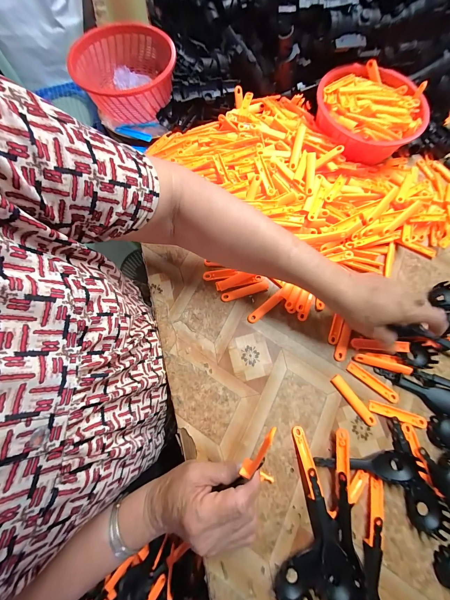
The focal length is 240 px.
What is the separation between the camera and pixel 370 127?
14.87 inches

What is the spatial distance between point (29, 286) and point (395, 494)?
454 mm

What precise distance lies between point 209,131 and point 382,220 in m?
0.349

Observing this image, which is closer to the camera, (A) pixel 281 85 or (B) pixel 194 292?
(B) pixel 194 292

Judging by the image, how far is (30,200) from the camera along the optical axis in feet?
0.524

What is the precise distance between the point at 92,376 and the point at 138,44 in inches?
24.92

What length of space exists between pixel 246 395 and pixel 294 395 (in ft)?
0.221

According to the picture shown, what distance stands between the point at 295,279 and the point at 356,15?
0.458 meters

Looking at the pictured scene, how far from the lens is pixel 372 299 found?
27.5 centimetres

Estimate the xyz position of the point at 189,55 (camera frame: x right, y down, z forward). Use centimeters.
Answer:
(-6.9, -47.3, 45.7)

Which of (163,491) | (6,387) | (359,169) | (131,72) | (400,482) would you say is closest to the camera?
(6,387)

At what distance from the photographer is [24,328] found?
16.3cm

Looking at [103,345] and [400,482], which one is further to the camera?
[400,482]

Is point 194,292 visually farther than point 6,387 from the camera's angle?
Yes

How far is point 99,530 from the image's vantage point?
265 millimetres

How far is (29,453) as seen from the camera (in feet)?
0.533

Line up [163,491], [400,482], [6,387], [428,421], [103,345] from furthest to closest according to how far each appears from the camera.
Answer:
[428,421]
[400,482]
[163,491]
[103,345]
[6,387]

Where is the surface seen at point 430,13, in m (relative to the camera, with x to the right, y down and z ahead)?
(0.331, -0.460, 0.379)

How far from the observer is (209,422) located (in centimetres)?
31.9

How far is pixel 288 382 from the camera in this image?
0.336 meters

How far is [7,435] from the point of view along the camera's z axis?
0.149 m

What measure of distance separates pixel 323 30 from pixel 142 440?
668mm

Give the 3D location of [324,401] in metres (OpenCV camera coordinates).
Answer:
(0.138, 0.141, 0.327)
